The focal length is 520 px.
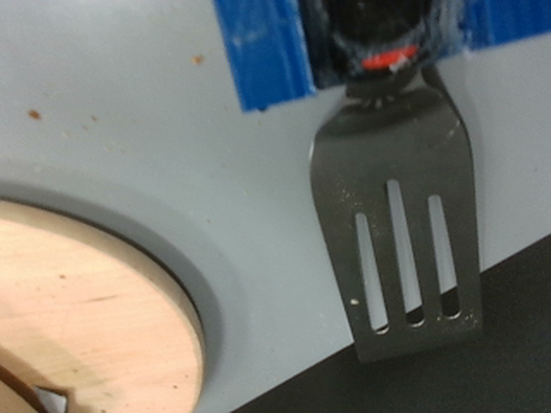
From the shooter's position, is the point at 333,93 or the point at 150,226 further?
the point at 150,226

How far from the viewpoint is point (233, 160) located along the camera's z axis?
140 millimetres

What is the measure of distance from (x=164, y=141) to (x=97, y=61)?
0.98 inches

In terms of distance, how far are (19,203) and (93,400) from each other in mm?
64

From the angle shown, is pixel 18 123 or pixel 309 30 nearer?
pixel 309 30

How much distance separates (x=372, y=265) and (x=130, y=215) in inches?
2.88

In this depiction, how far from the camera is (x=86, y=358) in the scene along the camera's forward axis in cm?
15.4

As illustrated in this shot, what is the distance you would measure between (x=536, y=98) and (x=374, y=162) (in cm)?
4.3

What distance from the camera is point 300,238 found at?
0.503 ft

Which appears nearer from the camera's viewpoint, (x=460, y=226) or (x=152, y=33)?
(x=152, y=33)

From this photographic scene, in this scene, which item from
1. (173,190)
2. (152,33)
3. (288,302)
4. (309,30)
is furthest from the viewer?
(288,302)

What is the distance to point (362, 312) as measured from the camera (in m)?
0.168

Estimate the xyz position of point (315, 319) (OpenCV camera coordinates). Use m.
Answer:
(0.010, 0.037, 0.170)

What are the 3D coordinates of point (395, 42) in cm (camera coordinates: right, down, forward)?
(1.8, -2.7, 8.7)

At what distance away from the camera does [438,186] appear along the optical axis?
14.3 centimetres

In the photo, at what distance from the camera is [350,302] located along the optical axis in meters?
0.165

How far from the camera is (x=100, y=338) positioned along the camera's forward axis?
5.91 inches

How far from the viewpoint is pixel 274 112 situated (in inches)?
5.24

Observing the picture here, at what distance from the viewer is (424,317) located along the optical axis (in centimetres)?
17.1

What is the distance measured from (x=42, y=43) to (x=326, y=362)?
13.5 centimetres

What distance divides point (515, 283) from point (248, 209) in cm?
9.3

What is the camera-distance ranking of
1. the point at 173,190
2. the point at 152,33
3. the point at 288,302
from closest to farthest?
the point at 152,33
the point at 173,190
the point at 288,302

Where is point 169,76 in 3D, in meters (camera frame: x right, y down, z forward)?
(-0.028, -0.031, 0.128)
